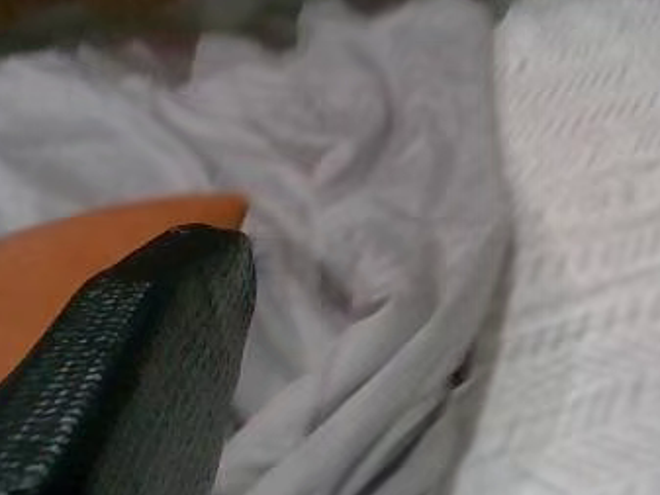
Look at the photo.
the spot at pixel (435,355) distance to camera	43.0 cm
shallower of the spot at pixel (282,454) and the spot at pixel (343,265)	the spot at pixel (282,454)
measured depth of the spot at pixel (206,398)	8.9 cm
